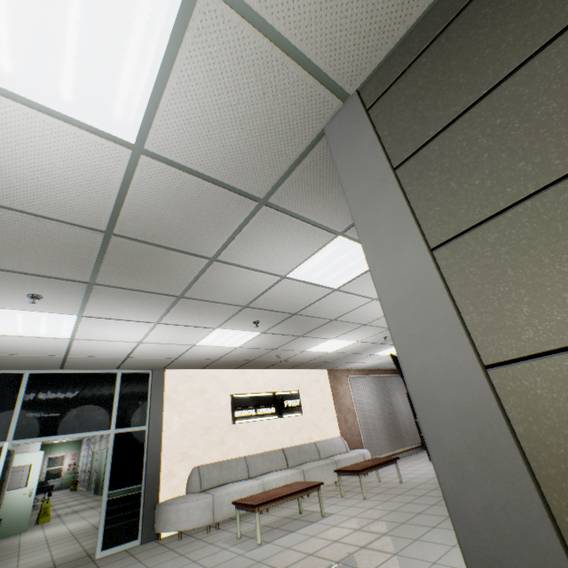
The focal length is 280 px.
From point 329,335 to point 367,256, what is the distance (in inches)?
210

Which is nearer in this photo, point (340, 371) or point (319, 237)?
point (319, 237)

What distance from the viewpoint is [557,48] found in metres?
1.00

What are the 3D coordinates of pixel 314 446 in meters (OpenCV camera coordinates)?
(0.91, 4.85, 8.46)

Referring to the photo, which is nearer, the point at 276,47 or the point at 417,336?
the point at 417,336

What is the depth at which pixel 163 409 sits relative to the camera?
665cm

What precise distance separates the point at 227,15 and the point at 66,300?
3505 mm

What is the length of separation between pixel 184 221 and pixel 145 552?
594 centimetres

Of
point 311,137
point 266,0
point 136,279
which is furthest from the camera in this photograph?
point 136,279

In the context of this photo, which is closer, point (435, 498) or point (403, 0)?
point (403, 0)

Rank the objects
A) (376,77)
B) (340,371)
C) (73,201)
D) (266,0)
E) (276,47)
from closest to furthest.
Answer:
(266,0) → (276,47) → (376,77) → (73,201) → (340,371)

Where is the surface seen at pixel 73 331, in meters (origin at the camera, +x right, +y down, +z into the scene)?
(-3.20, 0.72, 4.32)

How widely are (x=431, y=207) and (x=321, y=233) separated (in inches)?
69.9

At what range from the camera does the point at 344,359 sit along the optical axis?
30.9 feet

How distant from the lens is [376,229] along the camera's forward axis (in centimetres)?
143

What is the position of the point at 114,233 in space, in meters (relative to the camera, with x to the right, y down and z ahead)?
(-1.54, -0.45, 2.57)

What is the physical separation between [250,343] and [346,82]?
17.3 ft

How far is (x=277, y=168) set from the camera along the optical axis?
217 centimetres

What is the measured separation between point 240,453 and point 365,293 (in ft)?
18.2

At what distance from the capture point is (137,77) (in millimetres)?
1521

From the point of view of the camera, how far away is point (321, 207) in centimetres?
264

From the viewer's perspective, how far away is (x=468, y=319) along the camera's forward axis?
3.50ft

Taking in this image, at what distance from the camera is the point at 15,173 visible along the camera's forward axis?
6.25 feet
